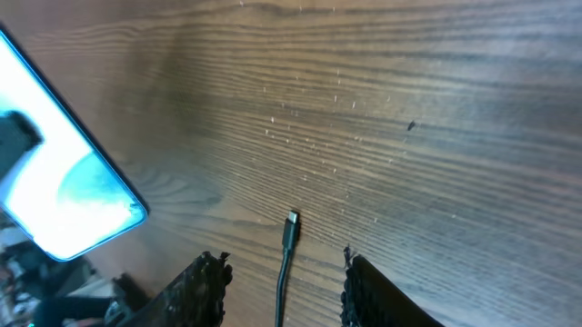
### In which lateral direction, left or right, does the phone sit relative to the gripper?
Left!

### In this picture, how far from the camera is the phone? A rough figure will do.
Depth: 19 cm.

